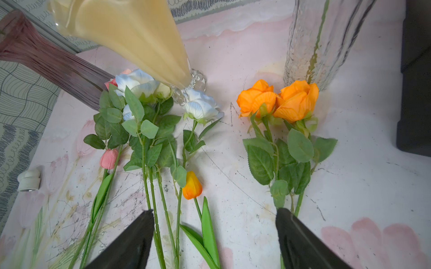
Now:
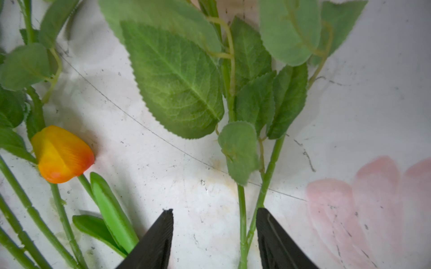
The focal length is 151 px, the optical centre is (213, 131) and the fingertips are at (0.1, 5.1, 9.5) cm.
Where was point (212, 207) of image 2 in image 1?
[262, 234]
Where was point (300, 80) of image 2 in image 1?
[307, 168]
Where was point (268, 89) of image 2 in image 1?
[294, 170]
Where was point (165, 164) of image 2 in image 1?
[237, 201]
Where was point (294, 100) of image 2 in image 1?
[306, 176]
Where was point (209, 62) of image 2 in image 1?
[269, 156]
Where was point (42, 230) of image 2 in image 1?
[168, 225]
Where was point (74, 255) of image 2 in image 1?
[176, 248]
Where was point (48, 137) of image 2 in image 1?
[191, 175]
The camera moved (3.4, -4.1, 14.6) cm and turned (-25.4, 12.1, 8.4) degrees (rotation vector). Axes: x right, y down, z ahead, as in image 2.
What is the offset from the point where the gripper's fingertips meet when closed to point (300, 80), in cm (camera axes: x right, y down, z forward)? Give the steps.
Same point in image 1: (307, 168)
Lens distortion: small, but non-square pixels can throw off triangulation
Depth by eye ≈ 9.1 cm
Right of the camera ≈ 5.2 cm
Down from the camera ≈ -2.9 cm
Offset = (right, down, depth) − fingertips = (5.2, -2.9, 9.1) − (0.1, 5.1, 9.5) = (5.1, -8.0, -0.4) cm
Between the fingers? no
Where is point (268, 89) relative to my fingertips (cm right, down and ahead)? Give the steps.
Same point in image 1: (294, 170)
Lens distortion: small
Corrected for the turn = (294, 170) rotated by (25.4, -12.1, -8.4) degrees = (256, 92)
Parallax in x = 256 − 268 = -12 px
Pixels from centre = 256 − 213 = 43 px
Depth = (focal length × move right − pixels from centre × move ahead) / parallax = (151 × 3.4 − 43 × 14.6) / (-12) = (513.4 − 627.8) / (-12) = -114.4 / (-12) = 9.5 cm
Right of the camera ≈ 3.5 cm
Down from the camera ≈ -2.5 cm
Offset = (right, down, depth) − fingertips = (3.5, -2.5, 9.5) − (0.1, 5.1, 9.5) = (3.4, -7.6, 0.0) cm
Between the fingers? no
